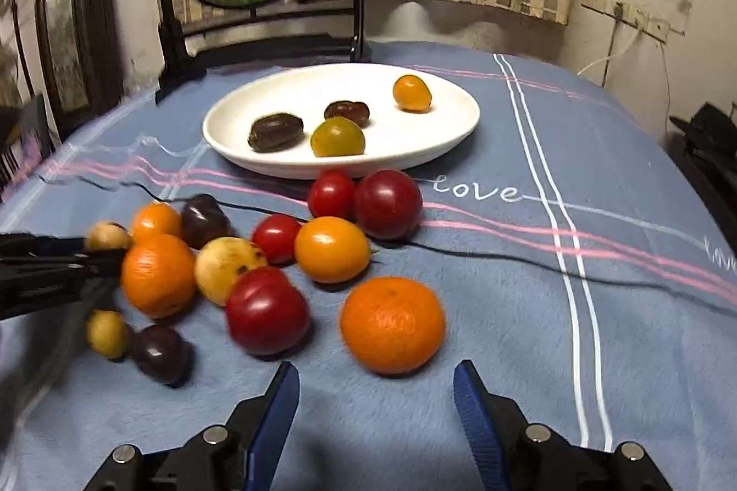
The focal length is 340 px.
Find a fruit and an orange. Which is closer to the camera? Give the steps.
Fruit: at (107, 236), depth ≈ 17.8 cm
Orange: at (393, 324), depth ≈ 13.1 cm
Comparison: 13.1 < 17.8
Closer: orange
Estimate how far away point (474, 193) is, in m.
0.231
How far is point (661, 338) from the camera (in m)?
0.145
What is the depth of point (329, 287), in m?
0.180
